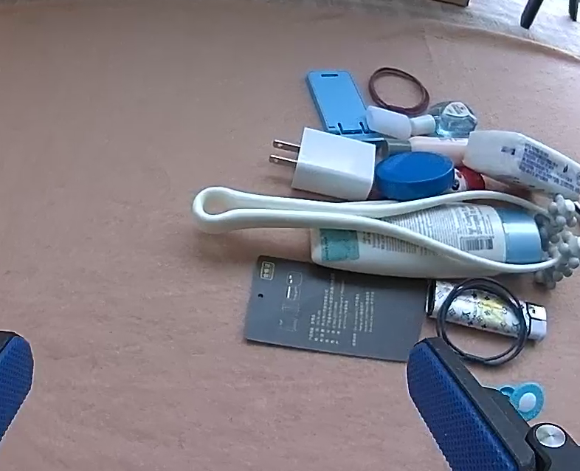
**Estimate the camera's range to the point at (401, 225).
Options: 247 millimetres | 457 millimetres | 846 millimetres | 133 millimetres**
247 millimetres

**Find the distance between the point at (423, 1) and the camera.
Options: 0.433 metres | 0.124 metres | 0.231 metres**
0.433 metres

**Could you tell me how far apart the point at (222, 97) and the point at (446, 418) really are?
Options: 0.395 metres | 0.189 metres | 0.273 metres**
0.273 metres

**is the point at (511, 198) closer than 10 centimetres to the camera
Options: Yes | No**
No

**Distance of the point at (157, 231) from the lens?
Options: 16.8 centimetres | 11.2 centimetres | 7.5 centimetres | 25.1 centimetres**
25.1 centimetres

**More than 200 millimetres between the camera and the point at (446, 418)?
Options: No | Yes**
No

